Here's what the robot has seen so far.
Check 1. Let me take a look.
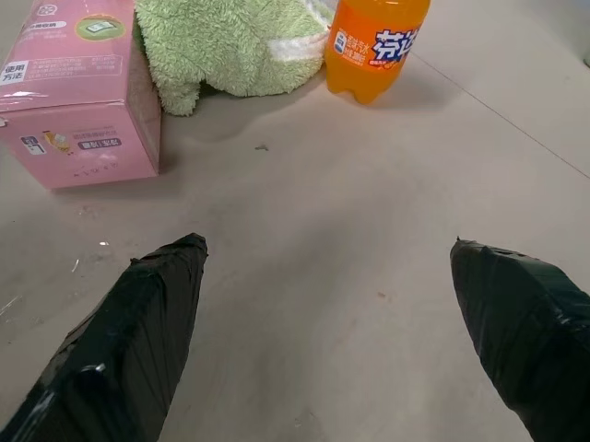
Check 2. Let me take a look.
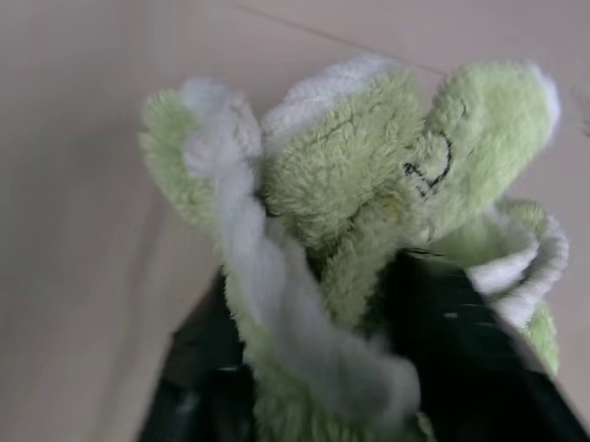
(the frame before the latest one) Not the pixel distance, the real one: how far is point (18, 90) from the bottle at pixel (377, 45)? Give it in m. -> 0.203 meters
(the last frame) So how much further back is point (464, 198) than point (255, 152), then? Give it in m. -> 0.021 meters
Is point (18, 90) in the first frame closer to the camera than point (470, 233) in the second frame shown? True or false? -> False
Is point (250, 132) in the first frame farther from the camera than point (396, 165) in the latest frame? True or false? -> True
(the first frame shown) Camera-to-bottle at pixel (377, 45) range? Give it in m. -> 0.235 meters
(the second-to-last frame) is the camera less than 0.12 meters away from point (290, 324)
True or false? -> False
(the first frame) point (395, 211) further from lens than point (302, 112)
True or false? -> False
